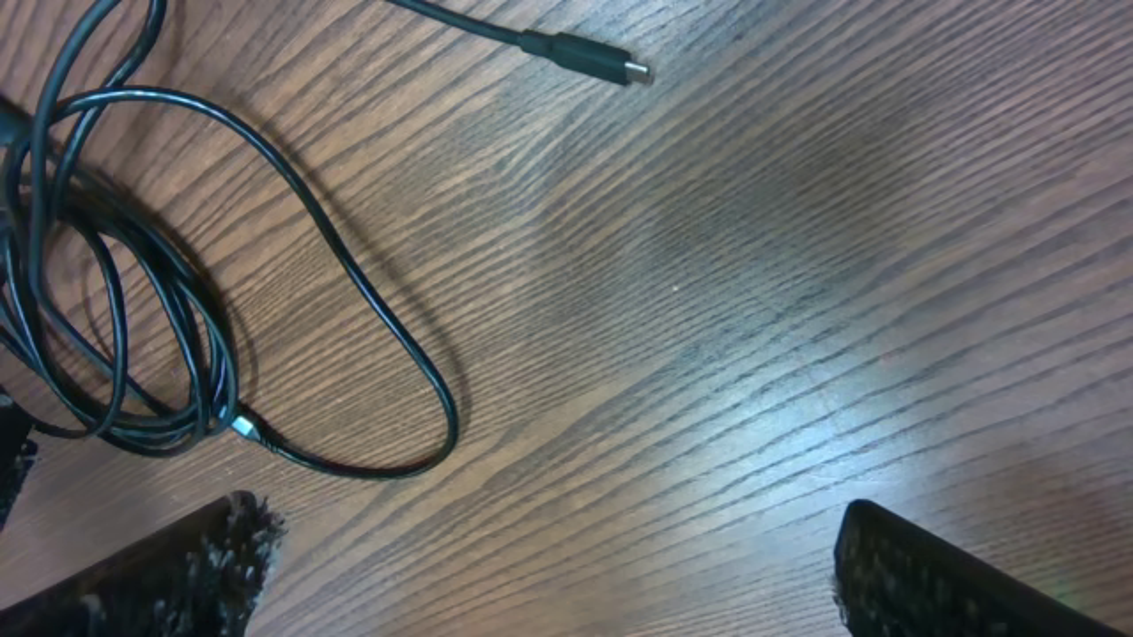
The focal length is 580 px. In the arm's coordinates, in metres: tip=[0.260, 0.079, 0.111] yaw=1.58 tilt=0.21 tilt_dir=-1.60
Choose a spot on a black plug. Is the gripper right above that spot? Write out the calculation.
Black plug: at (592, 59)
Going straight down, the gripper lands at: (636, 278)
Offset right in the picture ~ -0.017 m
Offset up in the picture ~ 0.071 m
Picture right, in the arm's axes = (cos(yaw), sin(yaw)) = (cos(1.58), sin(1.58)) = (-0.009, 1.000)
Picture up, in the arm's axes = (-sin(yaw), cos(yaw)) = (-1.000, -0.009)
Move = offset right * picture right + offset up * picture up = -0.017 * (-0.009, 1.000) + 0.071 * (-1.000, -0.009) = (-0.071, -0.018) m
Goal = tip + move = (0.260, 0.079) + (-0.071, -0.018) = (0.189, 0.061) m
Distance to move = sqrt((-0.071)**2 + (-0.018)**2) = 0.073 m
Lined up (within 0.02 m)? 0.073 >= 0.02, so no
